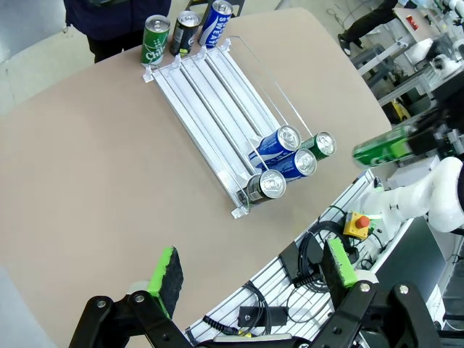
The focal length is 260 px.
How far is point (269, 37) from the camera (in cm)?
71.9
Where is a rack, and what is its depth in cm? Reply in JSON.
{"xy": [225, 115], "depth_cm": 59.5}
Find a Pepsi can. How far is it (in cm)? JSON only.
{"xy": [284, 141], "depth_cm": 47.1}
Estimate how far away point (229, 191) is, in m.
0.555
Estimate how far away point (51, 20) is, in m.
1.321
